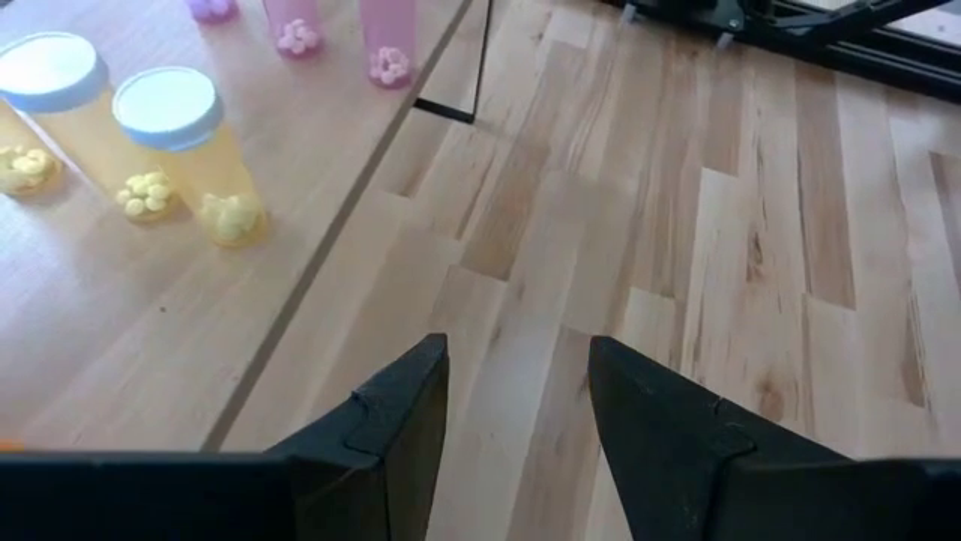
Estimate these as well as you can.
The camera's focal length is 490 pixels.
If the two vertical halves of the frame changed places, would the white cap near (54, 74) be found to the right of the centre line?
a. yes
b. no
Answer:
a. yes
Suppose the image is cut in two down the middle and only the right piece is saved. Is the white cap near (54, 74) in the saved piece?
a. yes
b. no
Answer:
b. no
If the image were mistakenly rotated 180 degrees, which side of centre would the yellow bottle near (27, 160) land on, left or right?
a. right
b. left
Answer:
a. right
